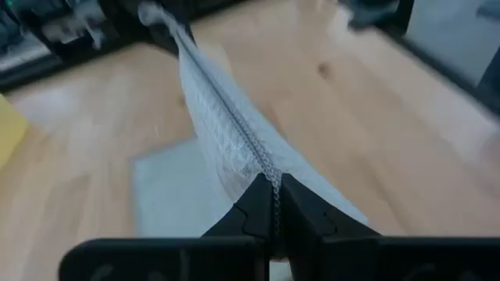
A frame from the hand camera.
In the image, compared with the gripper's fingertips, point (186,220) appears lower.
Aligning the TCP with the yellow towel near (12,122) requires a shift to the left.
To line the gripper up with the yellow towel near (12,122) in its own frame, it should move 346 millimeters to the left and 37 millimeters down.
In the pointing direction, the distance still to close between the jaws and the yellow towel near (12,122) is 241 millimeters.
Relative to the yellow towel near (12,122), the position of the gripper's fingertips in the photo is lower.
